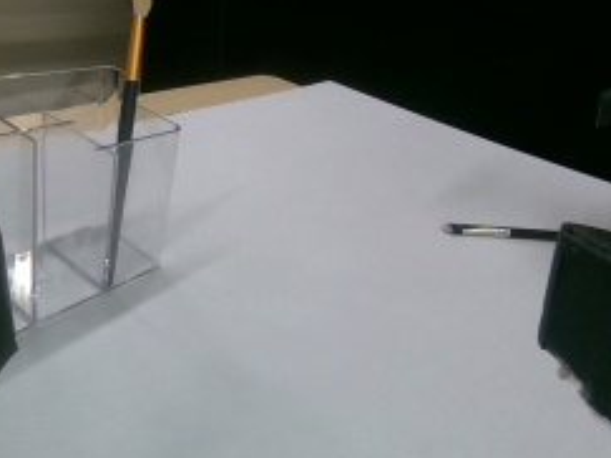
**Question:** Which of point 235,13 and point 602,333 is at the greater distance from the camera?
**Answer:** Point 235,13, I'd say.

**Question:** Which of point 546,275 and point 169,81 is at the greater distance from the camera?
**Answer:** Point 169,81, I'd say.

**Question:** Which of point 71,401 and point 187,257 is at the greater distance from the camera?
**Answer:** Point 187,257, I'd say.

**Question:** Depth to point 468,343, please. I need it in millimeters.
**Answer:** Close to 323 millimetres.

